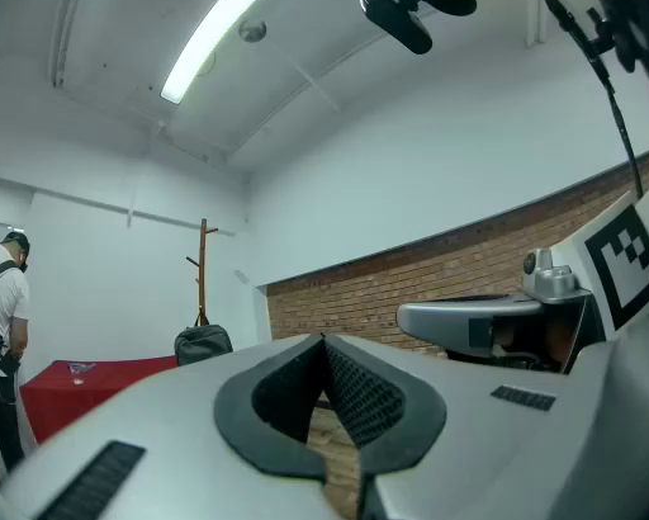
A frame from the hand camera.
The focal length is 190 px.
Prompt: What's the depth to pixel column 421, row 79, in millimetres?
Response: Pixel column 421, row 79 sits about 1220 millimetres away.

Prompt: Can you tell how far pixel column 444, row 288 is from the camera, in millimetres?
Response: Close to 1290 millimetres.

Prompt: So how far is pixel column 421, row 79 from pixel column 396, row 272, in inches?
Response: Straight line: 71.6 inches.

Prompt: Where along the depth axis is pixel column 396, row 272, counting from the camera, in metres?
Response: Depth: 1.523 metres.

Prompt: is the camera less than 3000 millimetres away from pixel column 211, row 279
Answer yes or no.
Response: yes

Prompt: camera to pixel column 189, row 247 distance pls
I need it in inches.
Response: Around 74.2 inches.

